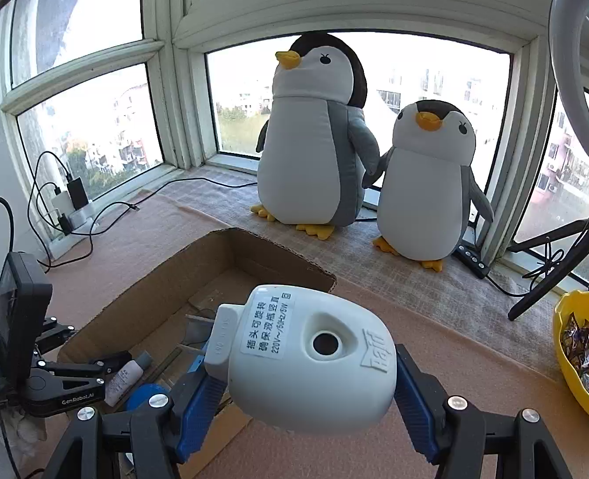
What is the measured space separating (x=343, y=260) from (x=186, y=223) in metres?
0.28

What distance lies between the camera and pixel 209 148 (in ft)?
2.25

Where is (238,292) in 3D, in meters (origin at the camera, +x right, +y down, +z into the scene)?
(-0.066, 0.061, 0.311)

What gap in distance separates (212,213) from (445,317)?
41.1cm

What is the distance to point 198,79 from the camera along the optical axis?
1.864 feet

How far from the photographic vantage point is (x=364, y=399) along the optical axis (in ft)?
0.24

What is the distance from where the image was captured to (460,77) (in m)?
0.28

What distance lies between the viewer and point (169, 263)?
0.28 meters

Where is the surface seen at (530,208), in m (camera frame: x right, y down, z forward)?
(0.351, -0.062, 0.292)

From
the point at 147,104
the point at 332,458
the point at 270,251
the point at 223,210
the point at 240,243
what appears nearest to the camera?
the point at 332,458

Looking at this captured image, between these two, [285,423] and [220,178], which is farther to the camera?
[220,178]

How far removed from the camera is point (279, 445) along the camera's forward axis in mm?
174

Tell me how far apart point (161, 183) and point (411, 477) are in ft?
2.43

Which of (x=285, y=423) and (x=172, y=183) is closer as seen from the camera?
(x=285, y=423)

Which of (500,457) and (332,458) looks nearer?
(500,457)

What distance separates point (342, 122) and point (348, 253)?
180 mm

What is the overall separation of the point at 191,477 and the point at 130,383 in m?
0.11

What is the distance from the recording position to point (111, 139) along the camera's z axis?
544mm

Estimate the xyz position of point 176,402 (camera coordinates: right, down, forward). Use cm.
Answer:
(-3.8, 5.0, 6.8)

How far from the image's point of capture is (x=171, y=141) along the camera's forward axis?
653mm

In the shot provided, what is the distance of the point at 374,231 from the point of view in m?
0.41

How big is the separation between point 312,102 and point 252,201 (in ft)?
0.78

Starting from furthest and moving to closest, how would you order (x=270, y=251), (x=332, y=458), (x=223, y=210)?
(x=223, y=210)
(x=270, y=251)
(x=332, y=458)
